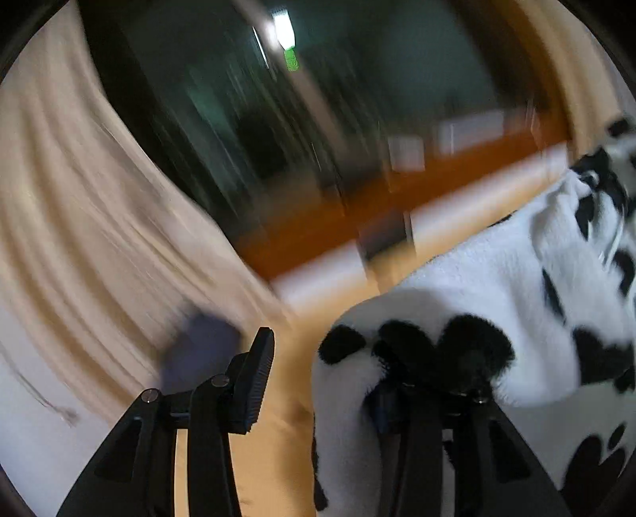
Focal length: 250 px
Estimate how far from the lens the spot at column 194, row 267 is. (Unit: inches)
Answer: about 17.4 inches
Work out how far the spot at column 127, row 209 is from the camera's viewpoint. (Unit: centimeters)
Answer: about 36.5 centimeters
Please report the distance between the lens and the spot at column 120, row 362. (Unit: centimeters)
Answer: about 45.4 centimeters
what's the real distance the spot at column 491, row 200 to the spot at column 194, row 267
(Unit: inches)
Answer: about 27.2 inches
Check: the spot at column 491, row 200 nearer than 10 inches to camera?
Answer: no
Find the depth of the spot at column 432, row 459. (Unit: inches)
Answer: about 1.6 inches
